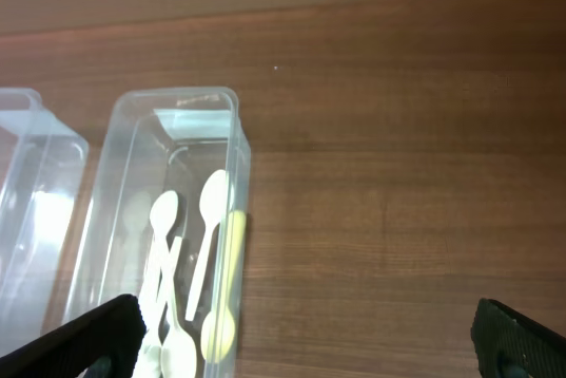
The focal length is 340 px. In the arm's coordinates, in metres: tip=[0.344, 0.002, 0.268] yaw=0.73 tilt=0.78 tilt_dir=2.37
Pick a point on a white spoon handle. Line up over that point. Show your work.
White spoon handle: pixel (202, 258)
Spot straight below the gripper: (323, 313)
Gap right in the image ≈ -0.137 m
Gap up in the image ≈ 0.057 m
Image right, in the arm's axes = (cos(yaw), sin(yaw)) = (cos(0.73), sin(0.73)) = (0.745, 0.667)
Image up, in the arm's axes = (-sin(yaw), cos(yaw)) = (-0.667, 0.745)
Move = gap right × image right + gap up × image up = -0.137 × (0.745, 0.667) + 0.057 × (-0.667, 0.745) = (-0.140, -0.049) m
Goal = tip + move = (0.344, 0.002) + (-0.140, -0.049) = (0.204, -0.047) m
Length of the move = √((-0.140)² + (-0.049)²) = 0.148 m
Lined up to begin with (within 0.02 m)? 0.148 ≥ 0.02, so no
